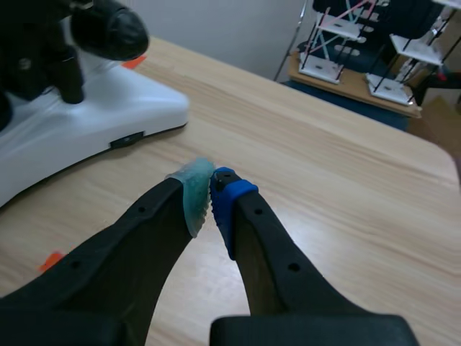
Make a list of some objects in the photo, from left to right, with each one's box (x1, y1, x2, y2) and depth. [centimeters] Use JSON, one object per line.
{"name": "white microscope", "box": [0, 0, 189, 206], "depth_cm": 25.3}
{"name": "wooden board", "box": [0, 38, 461, 346], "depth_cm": 36.8}
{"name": "orange plastic piece", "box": [39, 252, 64, 272], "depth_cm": 25.5}
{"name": "orange plastic piece", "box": [122, 56, 146, 69], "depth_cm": 45.1}
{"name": "wooden board", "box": [289, 52, 421, 118], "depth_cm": 109.8}

